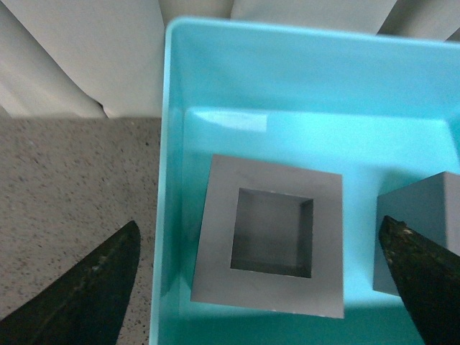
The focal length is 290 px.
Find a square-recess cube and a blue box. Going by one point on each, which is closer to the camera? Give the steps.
Square-recess cube: at (270, 255), depth ≈ 17.7 cm
Blue box: at (361, 108), depth ≈ 29.2 cm
Depths: 17.7 < 29.2
Closer: square-recess cube
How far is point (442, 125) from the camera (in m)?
0.32
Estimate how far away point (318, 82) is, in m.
0.25
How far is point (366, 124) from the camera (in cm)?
30.8
